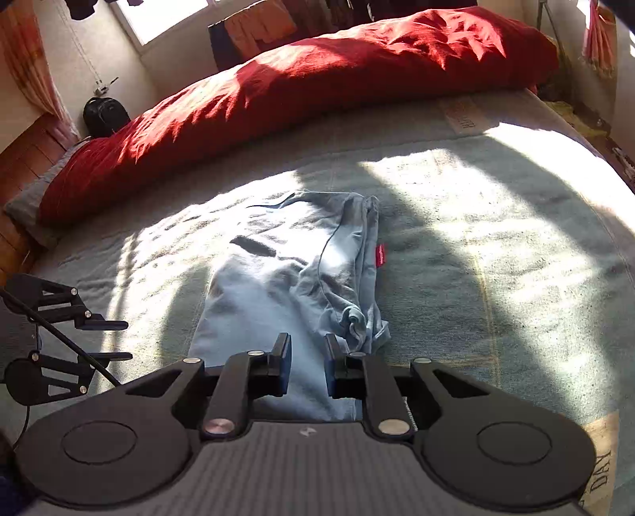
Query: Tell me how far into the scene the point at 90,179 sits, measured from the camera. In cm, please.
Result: about 75.6cm
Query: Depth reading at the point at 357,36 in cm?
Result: about 53.5cm
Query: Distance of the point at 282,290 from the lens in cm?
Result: about 29.5cm
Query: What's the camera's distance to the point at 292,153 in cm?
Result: about 50.7cm
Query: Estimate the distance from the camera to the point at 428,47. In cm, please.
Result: about 44.1cm
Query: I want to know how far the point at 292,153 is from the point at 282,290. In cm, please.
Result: about 31.4cm
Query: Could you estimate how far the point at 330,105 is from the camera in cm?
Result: about 52.4cm
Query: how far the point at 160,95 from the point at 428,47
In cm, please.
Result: about 248.2cm
